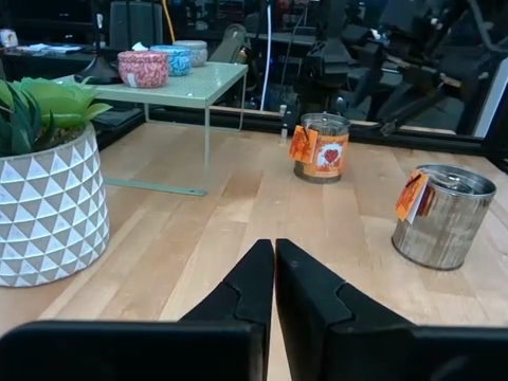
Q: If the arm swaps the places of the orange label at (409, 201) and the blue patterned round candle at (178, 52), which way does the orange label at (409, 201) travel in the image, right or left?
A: left
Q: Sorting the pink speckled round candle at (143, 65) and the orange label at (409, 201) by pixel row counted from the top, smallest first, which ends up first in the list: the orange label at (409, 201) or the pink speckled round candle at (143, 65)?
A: the pink speckled round candle
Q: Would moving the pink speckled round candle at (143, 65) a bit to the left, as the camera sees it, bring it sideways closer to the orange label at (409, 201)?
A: no
